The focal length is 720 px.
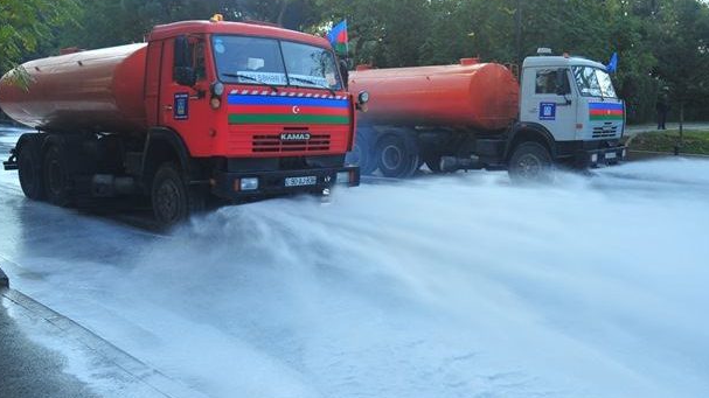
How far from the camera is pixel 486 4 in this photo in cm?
2300

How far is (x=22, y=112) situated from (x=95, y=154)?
264 cm

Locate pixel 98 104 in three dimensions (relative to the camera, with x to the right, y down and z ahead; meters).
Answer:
(-3.66, -1.36, 10.55)

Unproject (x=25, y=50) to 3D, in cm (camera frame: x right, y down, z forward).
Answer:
(-373, -169, 839)

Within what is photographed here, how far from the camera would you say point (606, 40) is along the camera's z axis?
2237 cm

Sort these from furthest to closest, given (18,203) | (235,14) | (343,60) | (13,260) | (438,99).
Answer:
(235,14) > (438,99) > (18,203) > (343,60) > (13,260)

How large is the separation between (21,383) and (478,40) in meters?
20.6

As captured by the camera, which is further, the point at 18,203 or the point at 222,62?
the point at 18,203

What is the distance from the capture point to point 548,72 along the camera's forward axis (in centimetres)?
1428

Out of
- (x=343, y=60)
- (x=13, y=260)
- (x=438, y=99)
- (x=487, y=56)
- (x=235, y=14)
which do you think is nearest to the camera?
(x=13, y=260)

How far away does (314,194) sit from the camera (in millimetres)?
9515

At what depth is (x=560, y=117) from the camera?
1413 centimetres

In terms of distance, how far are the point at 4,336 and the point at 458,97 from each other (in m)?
10.7

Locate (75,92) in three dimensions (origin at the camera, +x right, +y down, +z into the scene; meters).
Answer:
(-4.14, -1.58, 10.96)

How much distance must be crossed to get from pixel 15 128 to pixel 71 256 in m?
32.3

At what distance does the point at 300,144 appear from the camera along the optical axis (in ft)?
29.9

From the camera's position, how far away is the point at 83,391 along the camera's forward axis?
176 inches

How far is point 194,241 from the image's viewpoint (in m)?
8.74

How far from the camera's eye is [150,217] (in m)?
11.1

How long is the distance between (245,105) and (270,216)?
1.62 metres

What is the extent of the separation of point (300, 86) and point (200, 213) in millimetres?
2008

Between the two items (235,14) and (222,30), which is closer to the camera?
(222,30)

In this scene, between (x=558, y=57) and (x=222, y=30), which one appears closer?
(x=222, y=30)
